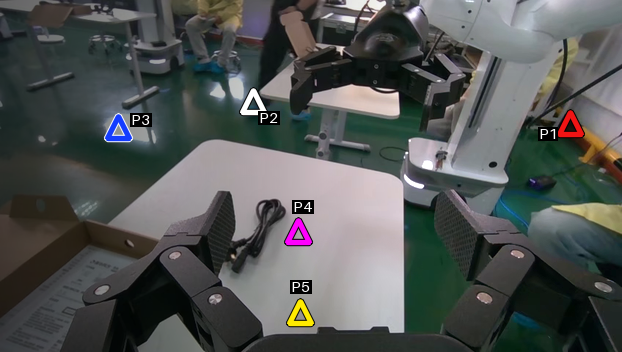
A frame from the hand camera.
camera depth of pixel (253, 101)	3.2 metres
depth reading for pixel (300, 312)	0.5 metres
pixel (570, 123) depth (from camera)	3.3 metres
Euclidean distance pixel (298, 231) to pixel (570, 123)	3.9 metres
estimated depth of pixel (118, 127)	2.5 metres
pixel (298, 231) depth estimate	0.7 metres
